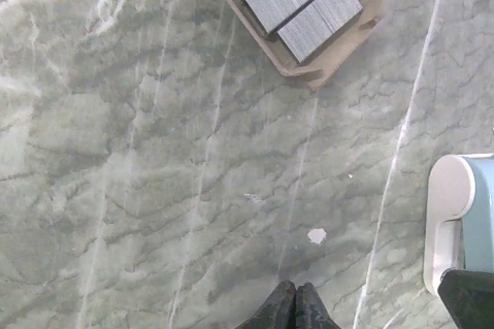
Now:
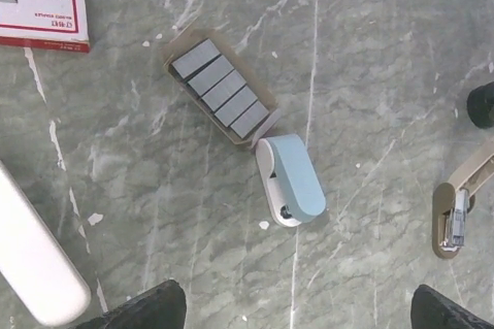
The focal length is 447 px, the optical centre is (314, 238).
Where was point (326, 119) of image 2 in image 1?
[461, 30]
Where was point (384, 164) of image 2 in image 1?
out of view
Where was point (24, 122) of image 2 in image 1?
out of view
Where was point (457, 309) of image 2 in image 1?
on the gripper
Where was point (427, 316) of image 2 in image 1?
on the gripper
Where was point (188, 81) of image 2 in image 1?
out of view
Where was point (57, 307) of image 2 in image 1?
out of view
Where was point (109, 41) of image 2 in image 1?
out of view
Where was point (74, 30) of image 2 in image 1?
out of view
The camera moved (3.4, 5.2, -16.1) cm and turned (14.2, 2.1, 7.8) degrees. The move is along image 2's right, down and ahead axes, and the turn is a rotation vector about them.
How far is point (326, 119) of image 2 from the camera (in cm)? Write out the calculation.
Match in image 1: (461, 30)
Lens distortion: small
Corrected for the turn = (461, 30) rotated by (-14.2, -2.1, -7.8) degrees = (412, 139)
Parallax in x = 412 - 326 = 86 px
Pixels from centre = 412 - 314 = 98 px
Depth = (focal length * move right - pixels from centre * move ahead) / parallax = (447 * 3.4 - 98 * (-16.1)) / 86 = (1519.8 - (-1577.8)) / 86 = 3097.6 / 86 = 36.0 cm
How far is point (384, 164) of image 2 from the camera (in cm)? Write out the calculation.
Match in image 1: out of view, so can't triangulate
Estimated depth: about 38.3 cm
